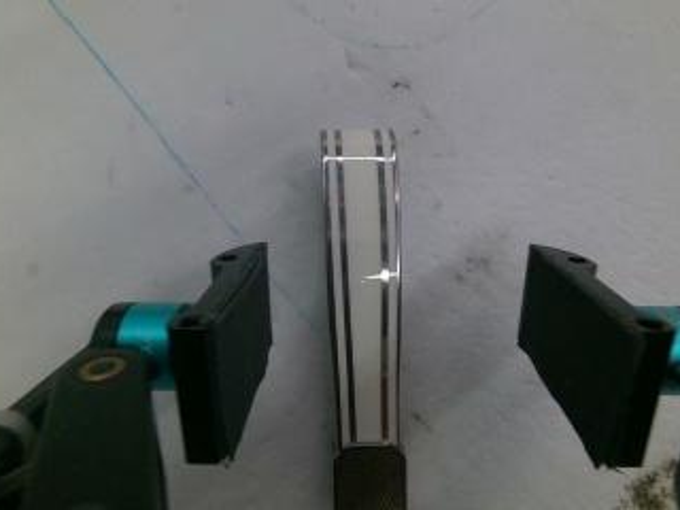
Estimate depth: pixel (406, 188). (Unit: cm) Answer: Relative to the camera, pixel (406, 188) sits at a depth of 12.4 cm.
So is pixel (185, 45) further from the camera than 20 cm, would you say? Answer: nope
In this photo, does pixel (168, 90) lie less than 6.5 cm from the point the shot was taken from? Answer: nope
Determine whether pixel (545, 126) is positioned at a distance of less than 6 cm from the camera. Answer: nope
What's the camera's distance to pixel (287, 345)? (Unit: cm) Answer: From the lens, pixel (287, 345) is about 11.6 cm away.
How far does pixel (287, 345) sit from pixel (292, 338)? (Unit: cm) Answer: As the crow flies, pixel (292, 338) to pixel (287, 345) is 0.2 cm.
Could you estimate how far pixel (86, 285) is from the camera? (Unit: cm) Answer: The range from the camera to pixel (86, 285) is 11.7 cm.
If you stretched a string from pixel (86, 285) straight to pixel (168, 90), how long would it be? (Unit: cm) Answer: A straight line from pixel (86, 285) to pixel (168, 90) would be 5.6 cm long.
